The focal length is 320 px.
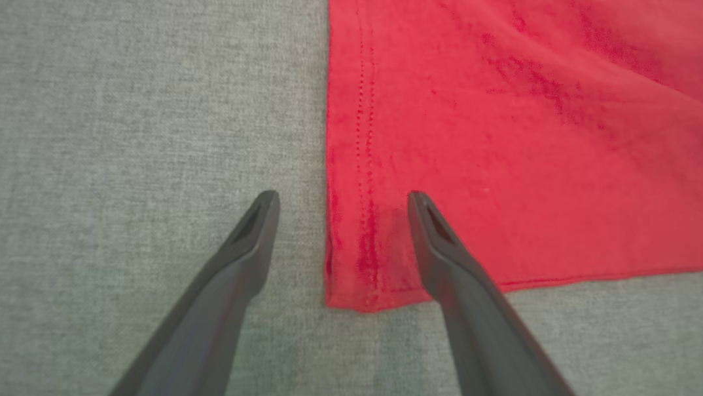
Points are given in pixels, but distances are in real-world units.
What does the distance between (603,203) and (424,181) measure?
0.258ft

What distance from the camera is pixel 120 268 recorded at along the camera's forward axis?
93 millimetres

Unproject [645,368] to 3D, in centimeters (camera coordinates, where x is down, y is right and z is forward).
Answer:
(6.7, 11.6, 12.8)

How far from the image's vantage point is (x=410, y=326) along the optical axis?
0.361 ft

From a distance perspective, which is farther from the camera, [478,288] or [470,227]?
[470,227]

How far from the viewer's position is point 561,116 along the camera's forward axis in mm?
139

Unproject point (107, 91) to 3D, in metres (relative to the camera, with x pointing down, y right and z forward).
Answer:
(-0.038, -0.086, 0.104)

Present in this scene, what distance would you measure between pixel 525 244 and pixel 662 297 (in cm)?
7.0

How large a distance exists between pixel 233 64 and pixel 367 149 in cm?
6.1

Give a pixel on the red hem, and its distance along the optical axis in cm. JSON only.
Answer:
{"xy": [367, 155], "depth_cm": 11.6}

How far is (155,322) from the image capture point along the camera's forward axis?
0.305 ft

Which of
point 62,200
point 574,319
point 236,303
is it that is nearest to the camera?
point 236,303

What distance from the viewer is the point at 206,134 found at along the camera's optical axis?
108mm

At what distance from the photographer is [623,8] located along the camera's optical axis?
0.524 ft

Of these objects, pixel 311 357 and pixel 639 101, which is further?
pixel 639 101

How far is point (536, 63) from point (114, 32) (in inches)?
6.87

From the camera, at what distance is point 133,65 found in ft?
0.356

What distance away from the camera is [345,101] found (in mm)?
119
